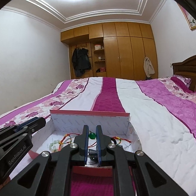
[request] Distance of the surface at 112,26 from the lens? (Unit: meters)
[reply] Roughly 2.172 m.
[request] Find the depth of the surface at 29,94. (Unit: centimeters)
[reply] Roughly 154.0 cm.
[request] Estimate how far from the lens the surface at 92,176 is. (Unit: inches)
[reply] Roughly 5.5 in.
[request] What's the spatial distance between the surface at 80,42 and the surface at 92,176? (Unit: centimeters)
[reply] Roughly 359.2 cm.
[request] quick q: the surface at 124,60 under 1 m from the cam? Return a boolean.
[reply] False
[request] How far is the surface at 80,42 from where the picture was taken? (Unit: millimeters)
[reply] Roughly 2894 mm.
